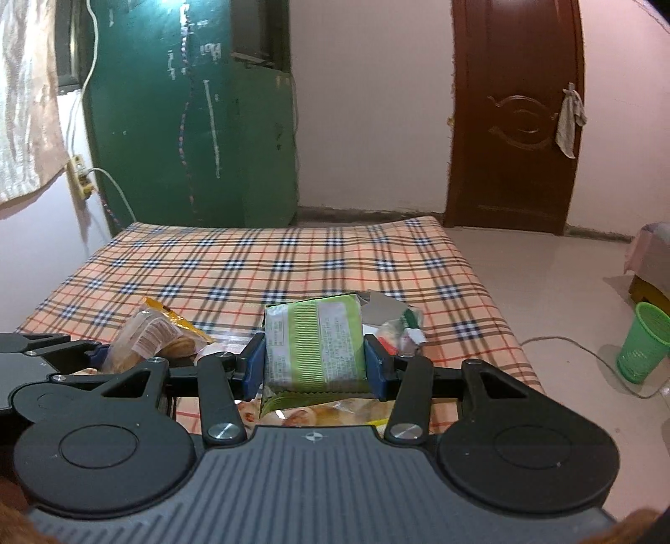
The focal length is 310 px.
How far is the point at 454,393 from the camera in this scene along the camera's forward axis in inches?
3.16

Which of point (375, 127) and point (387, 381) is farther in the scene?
point (375, 127)

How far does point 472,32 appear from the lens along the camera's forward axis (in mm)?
1156

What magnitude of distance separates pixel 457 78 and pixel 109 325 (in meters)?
1.782

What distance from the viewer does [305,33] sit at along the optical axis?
1259 millimetres

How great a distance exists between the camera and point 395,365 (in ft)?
0.325

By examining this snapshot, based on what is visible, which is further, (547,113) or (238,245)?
(547,113)

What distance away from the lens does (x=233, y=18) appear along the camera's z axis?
25.96 inches

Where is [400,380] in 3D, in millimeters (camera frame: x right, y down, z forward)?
(27, 37, 93)

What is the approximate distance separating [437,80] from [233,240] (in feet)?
4.562

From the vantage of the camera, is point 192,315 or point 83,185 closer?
point 192,315

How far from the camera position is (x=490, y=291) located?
1.201m

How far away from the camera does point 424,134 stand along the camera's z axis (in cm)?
149.8

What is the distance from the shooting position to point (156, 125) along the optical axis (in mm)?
808

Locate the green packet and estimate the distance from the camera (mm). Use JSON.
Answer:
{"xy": [314, 341], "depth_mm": 127}

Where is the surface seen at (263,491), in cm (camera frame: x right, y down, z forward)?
(-0.9, 3.7, 4.0)

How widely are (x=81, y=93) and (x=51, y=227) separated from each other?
497mm

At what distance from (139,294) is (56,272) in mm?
597
